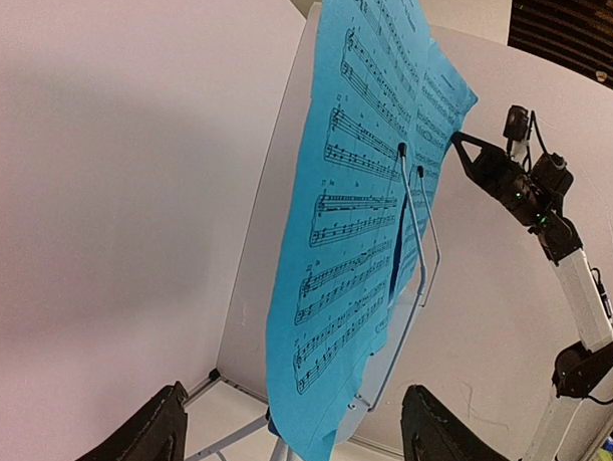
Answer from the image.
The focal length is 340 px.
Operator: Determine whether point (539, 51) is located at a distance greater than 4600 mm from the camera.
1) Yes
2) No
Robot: 2) No
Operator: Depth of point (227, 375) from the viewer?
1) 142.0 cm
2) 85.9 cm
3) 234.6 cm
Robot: 2) 85.9 cm
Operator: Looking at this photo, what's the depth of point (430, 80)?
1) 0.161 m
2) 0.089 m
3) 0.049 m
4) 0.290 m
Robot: 4) 0.290 m
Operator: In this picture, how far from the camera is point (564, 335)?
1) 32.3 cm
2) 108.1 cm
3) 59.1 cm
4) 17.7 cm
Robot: 3) 59.1 cm
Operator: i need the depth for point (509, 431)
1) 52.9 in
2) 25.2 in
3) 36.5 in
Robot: 2) 25.2 in
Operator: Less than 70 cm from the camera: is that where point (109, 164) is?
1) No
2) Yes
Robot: 2) Yes
